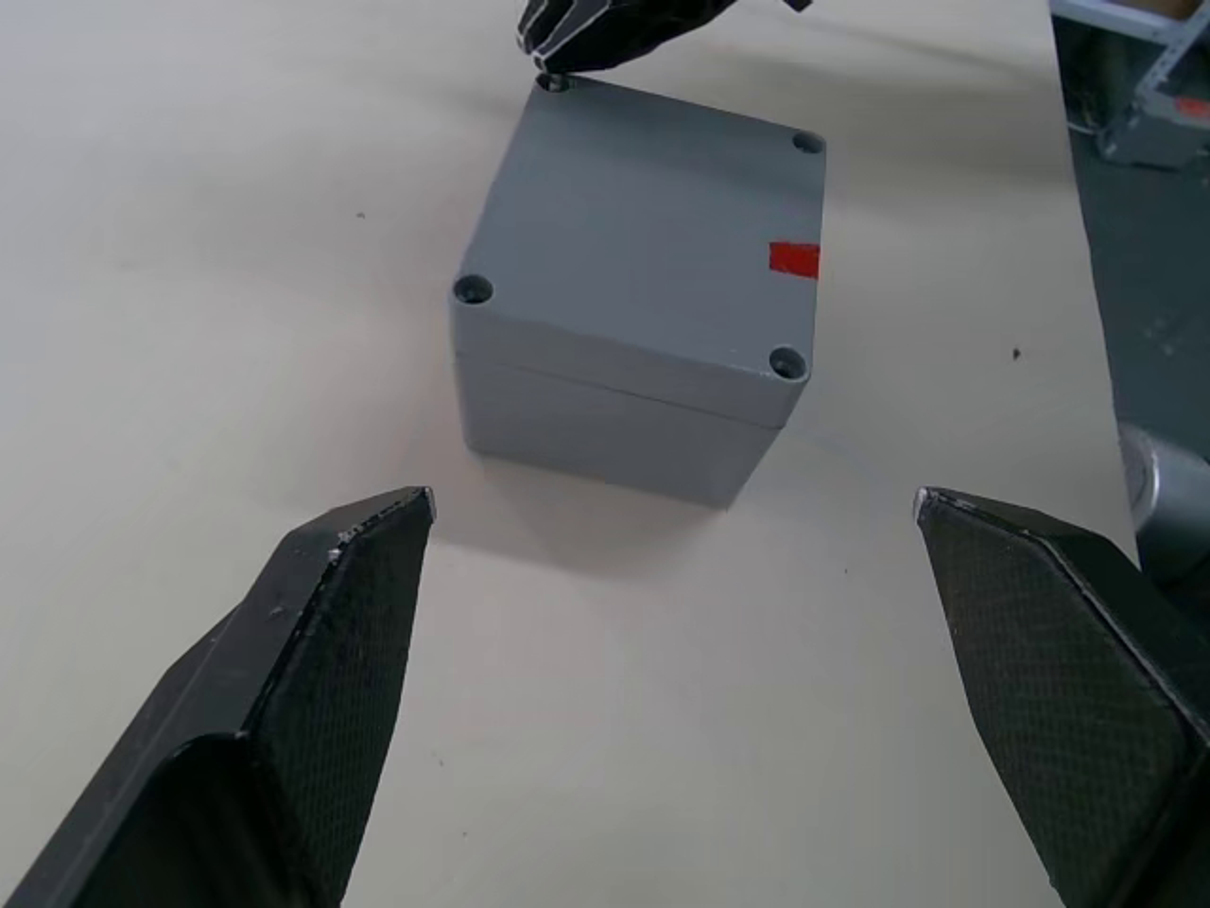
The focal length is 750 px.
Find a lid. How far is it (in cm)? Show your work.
Pixel: (666, 231)
Edge pixels: (487, 208), (816, 285)
Size in the image = √((816 − 487)² + (285 − 208)²) = 338 px
Actual size ≈ 7.1 cm
Distance from the camera = focal length × actual size / size in the image = 750 × 7.1 / 338 = 15.8 cm
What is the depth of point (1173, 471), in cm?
36.4
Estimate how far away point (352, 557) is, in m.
0.07
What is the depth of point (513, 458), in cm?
18.7
